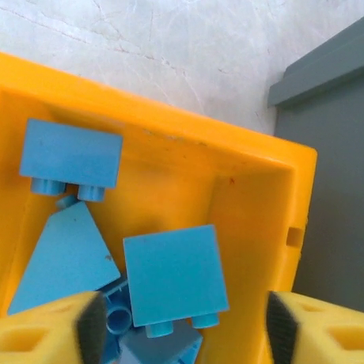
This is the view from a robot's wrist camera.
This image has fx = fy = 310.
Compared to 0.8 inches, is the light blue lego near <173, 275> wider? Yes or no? yes
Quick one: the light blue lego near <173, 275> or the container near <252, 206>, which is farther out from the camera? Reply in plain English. It's the container.
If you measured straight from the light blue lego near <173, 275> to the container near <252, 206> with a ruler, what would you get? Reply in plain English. roughly 2.0 inches
